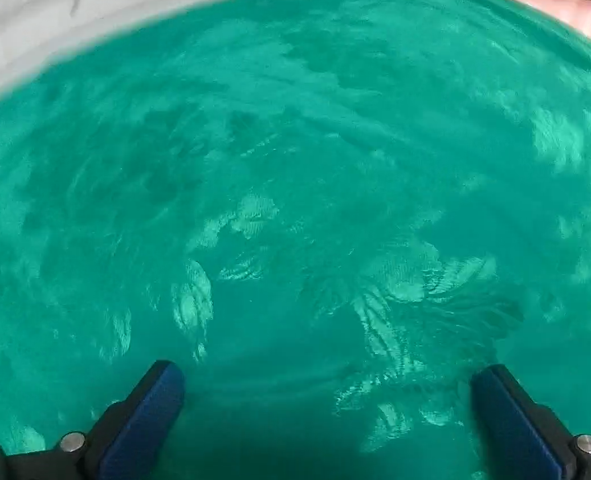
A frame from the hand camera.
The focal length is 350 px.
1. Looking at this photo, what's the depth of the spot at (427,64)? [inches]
9.5 inches
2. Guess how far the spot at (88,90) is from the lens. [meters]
0.234 meters
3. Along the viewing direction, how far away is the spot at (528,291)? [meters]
0.106 meters
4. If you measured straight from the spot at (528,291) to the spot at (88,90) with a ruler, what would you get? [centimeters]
31.7 centimeters
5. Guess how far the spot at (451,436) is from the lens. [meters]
0.084 meters
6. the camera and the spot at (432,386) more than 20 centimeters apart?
Nope
